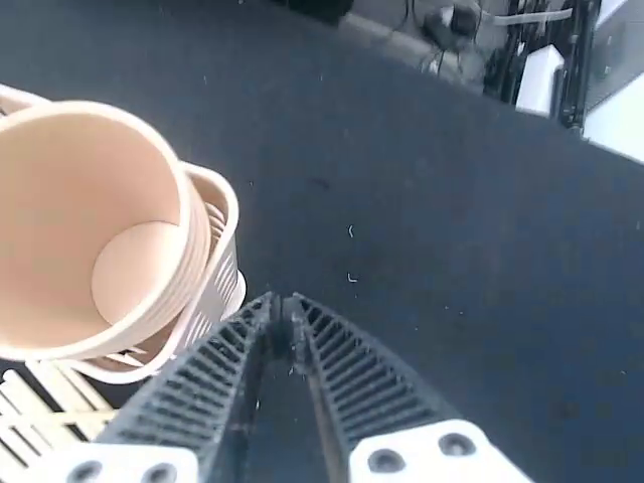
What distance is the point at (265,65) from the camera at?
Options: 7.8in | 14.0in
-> 14.0in
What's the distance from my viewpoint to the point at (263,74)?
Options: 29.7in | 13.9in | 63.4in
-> 13.9in
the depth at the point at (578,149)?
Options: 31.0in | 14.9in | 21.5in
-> 14.9in
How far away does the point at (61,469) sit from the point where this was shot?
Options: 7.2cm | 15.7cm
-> 7.2cm
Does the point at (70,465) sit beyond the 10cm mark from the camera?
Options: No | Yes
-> No
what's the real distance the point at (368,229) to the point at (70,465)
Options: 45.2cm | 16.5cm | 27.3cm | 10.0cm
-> 27.3cm
